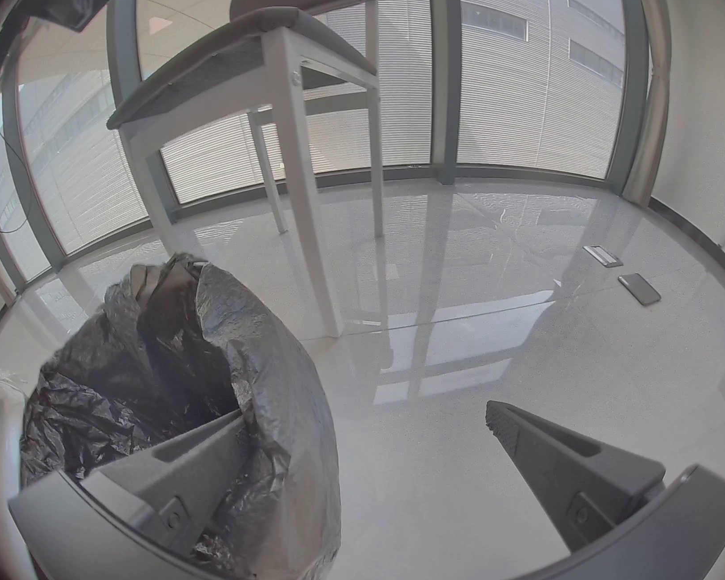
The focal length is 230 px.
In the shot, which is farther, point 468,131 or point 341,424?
point 468,131

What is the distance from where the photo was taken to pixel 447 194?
0.91 metres

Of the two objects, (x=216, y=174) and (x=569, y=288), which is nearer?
(x=569, y=288)

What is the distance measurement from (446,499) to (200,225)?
1.29 metres

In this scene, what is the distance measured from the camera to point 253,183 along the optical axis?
108.2cm

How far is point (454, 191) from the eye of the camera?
36.92 inches

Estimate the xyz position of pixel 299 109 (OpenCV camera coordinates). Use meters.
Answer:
(-0.063, -0.174, 0.183)

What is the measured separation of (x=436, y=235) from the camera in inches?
25.38

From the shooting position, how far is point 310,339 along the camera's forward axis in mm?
405

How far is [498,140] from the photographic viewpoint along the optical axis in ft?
3.30

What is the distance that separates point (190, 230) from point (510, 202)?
145.8 cm

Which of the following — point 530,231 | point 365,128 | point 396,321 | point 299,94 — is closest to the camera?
point 299,94

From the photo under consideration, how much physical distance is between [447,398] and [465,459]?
8.8cm

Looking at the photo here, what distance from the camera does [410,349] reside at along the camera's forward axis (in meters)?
0.37

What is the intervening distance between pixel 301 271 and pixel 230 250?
333mm

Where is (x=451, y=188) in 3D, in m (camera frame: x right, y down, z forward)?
(0.411, -0.475, 0.967)

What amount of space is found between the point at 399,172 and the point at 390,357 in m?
0.99

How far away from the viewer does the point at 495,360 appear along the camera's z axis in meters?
0.33

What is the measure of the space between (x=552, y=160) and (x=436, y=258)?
135.2 centimetres

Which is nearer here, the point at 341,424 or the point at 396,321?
the point at 341,424

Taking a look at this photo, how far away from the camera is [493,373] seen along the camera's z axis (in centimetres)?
31.2

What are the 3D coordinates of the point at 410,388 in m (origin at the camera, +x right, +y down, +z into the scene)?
(0.070, 0.144, 0.315)

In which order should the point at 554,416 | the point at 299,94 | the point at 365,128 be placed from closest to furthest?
1. the point at 299,94
2. the point at 554,416
3. the point at 365,128
